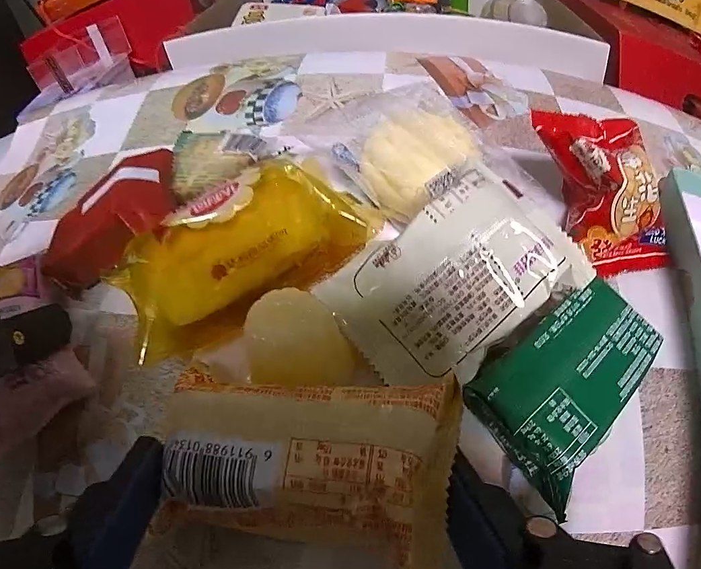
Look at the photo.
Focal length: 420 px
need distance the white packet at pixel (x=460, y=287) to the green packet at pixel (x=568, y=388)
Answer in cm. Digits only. 4.8
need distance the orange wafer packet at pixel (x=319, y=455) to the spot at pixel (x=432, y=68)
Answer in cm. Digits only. 26.9
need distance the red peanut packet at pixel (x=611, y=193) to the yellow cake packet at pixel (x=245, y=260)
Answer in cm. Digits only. 15.1
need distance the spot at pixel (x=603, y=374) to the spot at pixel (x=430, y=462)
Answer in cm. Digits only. 6.8
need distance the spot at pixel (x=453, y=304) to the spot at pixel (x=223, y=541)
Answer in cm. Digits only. 10.8
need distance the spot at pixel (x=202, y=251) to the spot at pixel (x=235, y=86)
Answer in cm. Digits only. 19.0
